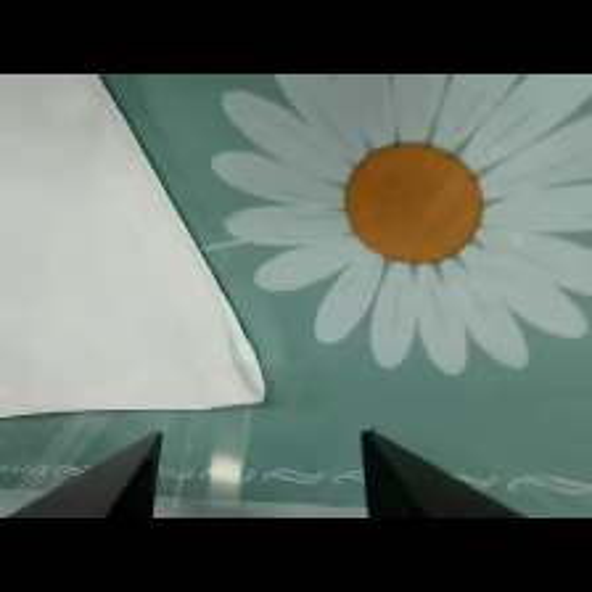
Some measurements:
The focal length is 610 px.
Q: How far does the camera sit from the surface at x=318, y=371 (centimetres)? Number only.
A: 23.8
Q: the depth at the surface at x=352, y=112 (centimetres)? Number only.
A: 17.3
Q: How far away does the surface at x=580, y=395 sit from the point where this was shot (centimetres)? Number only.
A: 21.3
